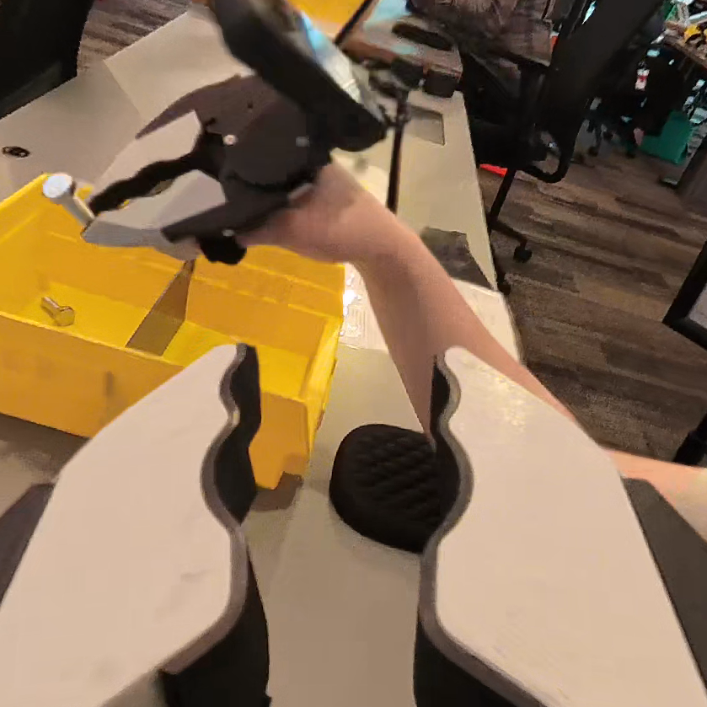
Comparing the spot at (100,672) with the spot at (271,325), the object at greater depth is the spot at (271,325).
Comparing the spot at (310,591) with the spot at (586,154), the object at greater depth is the spot at (586,154).
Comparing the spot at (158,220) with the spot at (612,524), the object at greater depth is the spot at (158,220).
